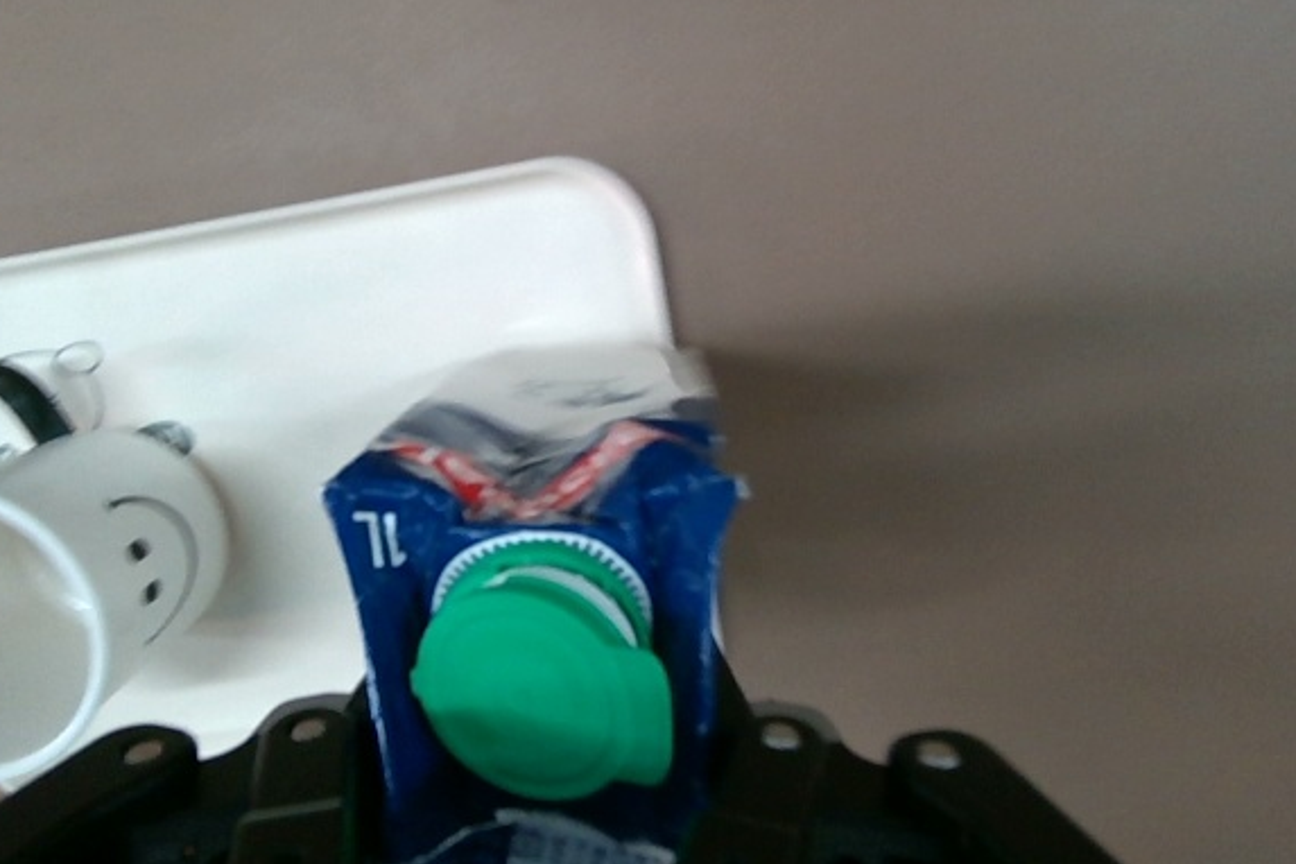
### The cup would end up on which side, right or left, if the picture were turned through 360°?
left

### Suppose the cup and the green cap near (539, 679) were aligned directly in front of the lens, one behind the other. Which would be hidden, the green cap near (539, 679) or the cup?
the cup

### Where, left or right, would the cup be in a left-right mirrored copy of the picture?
right

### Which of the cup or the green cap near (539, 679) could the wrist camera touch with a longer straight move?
the cup

